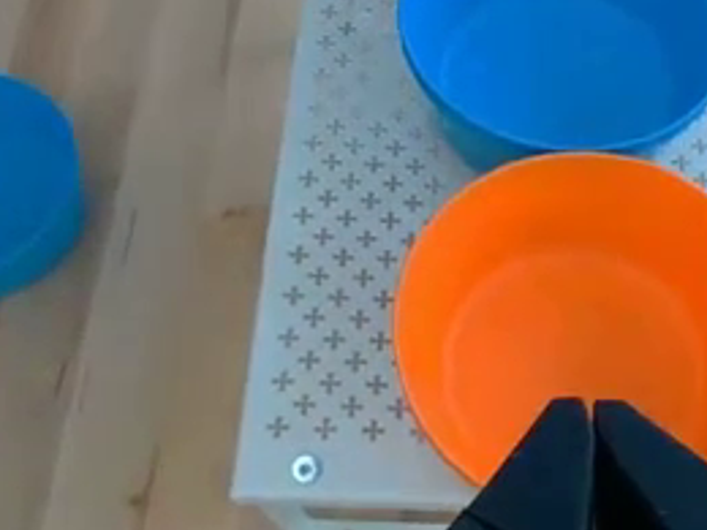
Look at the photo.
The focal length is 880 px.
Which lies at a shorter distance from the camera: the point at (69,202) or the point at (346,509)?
The point at (346,509)

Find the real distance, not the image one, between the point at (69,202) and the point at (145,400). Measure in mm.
Roughly 105 mm

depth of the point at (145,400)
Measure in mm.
Roughly 457 mm

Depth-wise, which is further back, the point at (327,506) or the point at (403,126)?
The point at (403,126)

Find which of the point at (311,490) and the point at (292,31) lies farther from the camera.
The point at (292,31)

